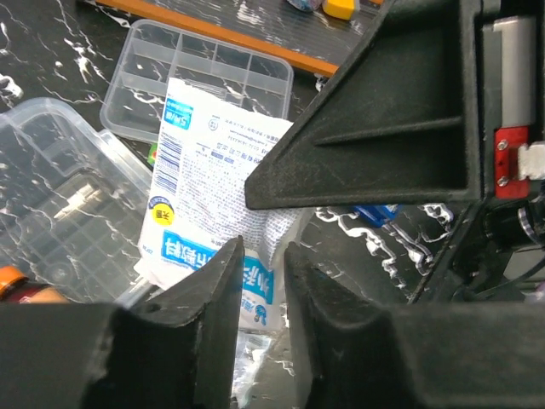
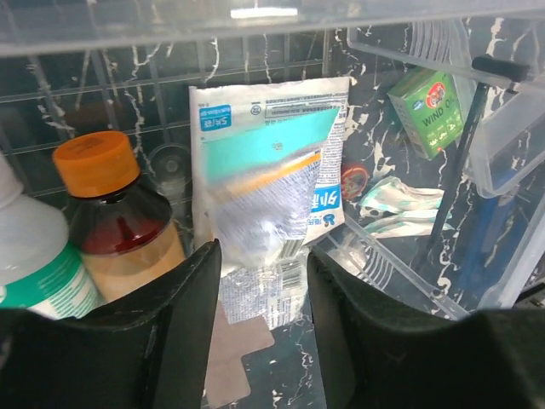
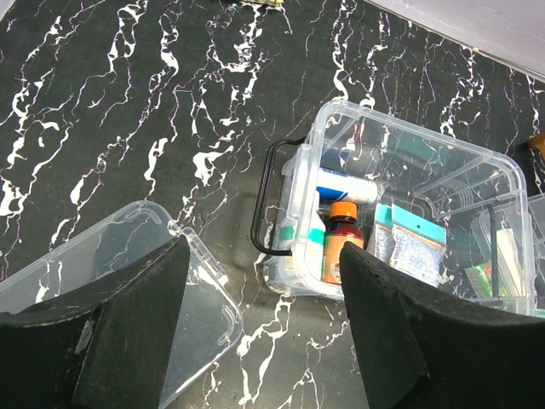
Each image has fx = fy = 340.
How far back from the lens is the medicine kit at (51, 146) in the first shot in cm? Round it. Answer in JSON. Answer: {"estimate_cm": 30}
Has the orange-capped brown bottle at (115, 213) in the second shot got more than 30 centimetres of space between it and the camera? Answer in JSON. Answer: {"estimate": false}
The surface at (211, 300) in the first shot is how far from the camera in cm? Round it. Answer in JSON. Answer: {"estimate_cm": 8}
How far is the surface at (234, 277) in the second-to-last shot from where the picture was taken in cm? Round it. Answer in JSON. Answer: {"estimate_cm": 23}
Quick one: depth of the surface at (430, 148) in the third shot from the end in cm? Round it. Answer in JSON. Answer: {"estimate_cm": 11}
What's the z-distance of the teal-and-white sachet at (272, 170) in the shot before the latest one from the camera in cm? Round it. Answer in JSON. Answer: {"estimate_cm": 16}
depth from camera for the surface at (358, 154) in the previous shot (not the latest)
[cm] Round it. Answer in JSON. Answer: {"estimate_cm": 22}
